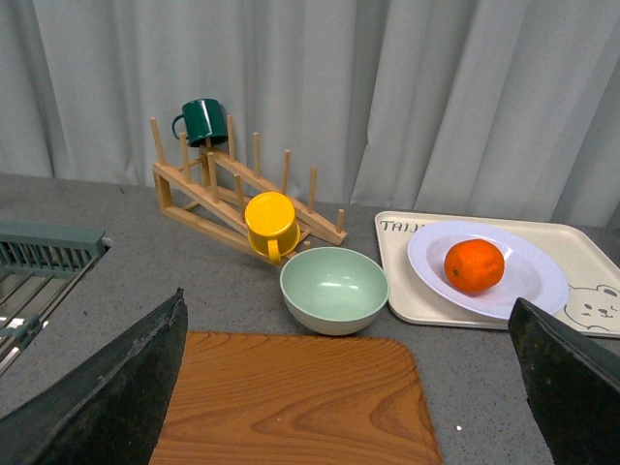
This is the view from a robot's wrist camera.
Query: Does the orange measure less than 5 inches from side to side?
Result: yes
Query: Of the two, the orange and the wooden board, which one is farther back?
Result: the orange
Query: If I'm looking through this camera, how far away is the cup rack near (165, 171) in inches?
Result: approx. 24.9 inches
